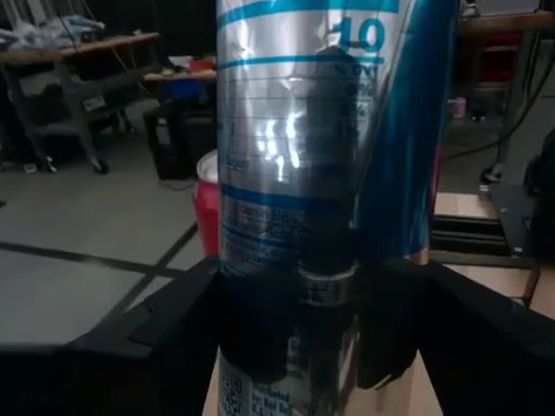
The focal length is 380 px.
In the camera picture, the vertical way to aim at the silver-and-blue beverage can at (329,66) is up.
